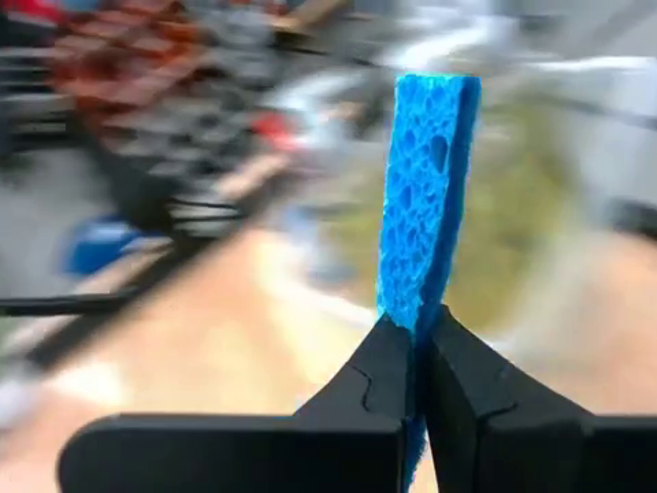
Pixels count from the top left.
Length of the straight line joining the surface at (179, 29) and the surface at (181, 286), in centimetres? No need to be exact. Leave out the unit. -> 175
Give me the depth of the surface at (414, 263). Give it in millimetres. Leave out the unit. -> 89
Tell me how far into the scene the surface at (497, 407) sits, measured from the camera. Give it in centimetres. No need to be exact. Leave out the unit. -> 6
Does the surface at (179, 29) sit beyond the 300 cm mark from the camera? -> no
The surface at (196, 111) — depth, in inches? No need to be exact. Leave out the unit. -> 86
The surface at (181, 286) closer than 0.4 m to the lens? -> no
